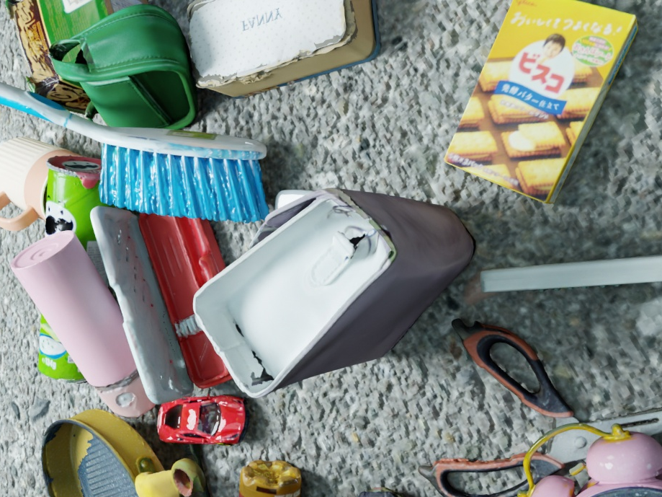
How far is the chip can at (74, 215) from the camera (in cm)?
70.1
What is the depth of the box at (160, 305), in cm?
64.2
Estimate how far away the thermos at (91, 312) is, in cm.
65.7
